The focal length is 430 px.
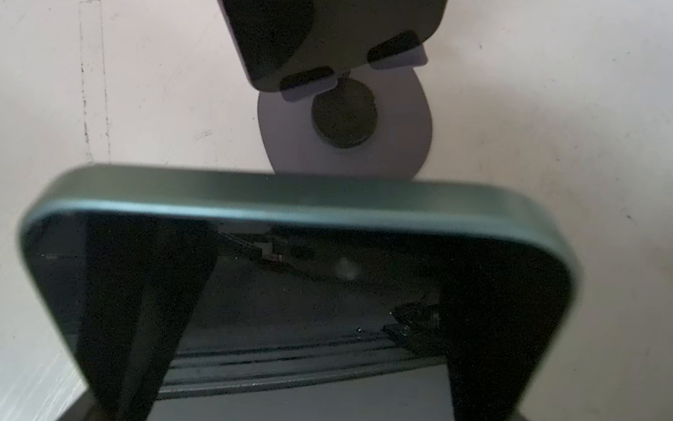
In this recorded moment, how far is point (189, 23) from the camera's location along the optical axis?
212mm

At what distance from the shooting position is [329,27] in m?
0.130

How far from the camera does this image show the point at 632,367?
20.3 cm

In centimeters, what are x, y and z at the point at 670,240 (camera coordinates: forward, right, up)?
(21.1, 14.8, -1.0)

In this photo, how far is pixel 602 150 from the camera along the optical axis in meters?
0.214

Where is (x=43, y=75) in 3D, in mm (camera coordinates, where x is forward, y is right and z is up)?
(204, -156, 67)

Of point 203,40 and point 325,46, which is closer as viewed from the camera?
point 325,46

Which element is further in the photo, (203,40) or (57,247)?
(203,40)

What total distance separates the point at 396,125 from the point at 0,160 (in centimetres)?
20.0

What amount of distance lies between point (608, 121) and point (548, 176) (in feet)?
0.134

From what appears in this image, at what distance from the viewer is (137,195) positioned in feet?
0.155

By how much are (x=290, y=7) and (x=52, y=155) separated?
158 mm

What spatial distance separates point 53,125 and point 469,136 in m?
0.210

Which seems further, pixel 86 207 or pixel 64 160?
pixel 64 160

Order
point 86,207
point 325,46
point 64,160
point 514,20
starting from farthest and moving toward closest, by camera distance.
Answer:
point 514,20 > point 64,160 > point 325,46 > point 86,207

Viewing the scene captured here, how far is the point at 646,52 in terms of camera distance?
22.2 centimetres

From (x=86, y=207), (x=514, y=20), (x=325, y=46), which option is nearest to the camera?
(x=86, y=207)

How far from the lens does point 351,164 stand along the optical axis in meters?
0.205

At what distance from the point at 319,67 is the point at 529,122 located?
0.119m

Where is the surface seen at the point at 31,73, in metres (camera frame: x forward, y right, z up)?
(0.203, -0.163, 0.068)

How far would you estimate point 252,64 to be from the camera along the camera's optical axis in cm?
13.3

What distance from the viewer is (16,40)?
20.5 cm

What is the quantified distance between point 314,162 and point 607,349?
0.477ft
